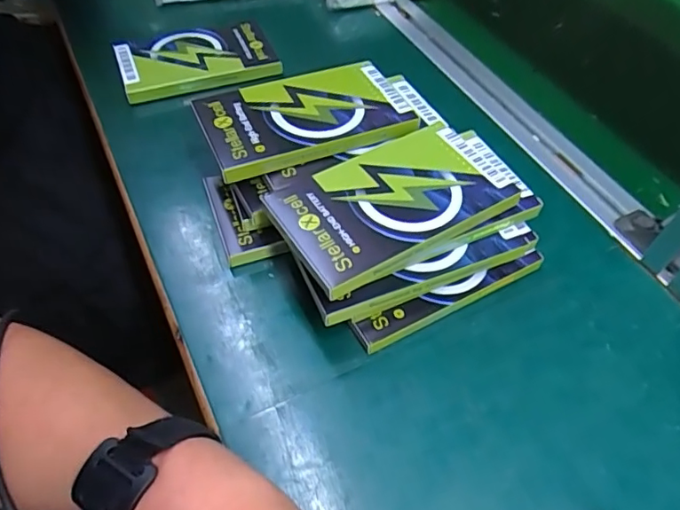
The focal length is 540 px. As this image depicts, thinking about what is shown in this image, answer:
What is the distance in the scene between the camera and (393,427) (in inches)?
11.60

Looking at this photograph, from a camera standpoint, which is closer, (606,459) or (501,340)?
(606,459)

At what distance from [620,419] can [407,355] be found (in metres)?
0.12

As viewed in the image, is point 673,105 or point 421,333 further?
point 673,105

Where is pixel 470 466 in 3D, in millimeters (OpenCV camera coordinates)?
(70, 112, 281)

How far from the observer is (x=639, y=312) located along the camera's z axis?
34.4 cm

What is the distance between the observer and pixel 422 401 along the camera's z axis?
0.991 ft

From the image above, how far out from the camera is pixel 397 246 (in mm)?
291

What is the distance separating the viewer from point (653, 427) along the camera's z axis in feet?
0.96

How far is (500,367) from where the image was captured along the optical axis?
1.039 feet

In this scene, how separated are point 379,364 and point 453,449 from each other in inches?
2.45

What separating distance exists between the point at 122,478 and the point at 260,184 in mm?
188

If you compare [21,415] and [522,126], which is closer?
[21,415]

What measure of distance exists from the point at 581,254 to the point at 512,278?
0.06 metres

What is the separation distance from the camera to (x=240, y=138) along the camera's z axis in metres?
0.34

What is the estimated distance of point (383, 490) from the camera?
0.904 feet

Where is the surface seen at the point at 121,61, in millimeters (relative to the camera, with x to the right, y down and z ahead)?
(-188, -167, 468)

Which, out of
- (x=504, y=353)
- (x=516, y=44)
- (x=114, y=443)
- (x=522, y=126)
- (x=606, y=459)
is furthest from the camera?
(x=516, y=44)

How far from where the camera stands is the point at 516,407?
0.985ft

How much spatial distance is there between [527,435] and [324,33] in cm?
44.7

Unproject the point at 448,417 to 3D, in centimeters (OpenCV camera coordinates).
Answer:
(6.1, 9.1, 29.7)

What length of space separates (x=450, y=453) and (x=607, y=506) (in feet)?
0.27

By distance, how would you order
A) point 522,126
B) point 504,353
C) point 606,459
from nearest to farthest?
point 606,459
point 504,353
point 522,126
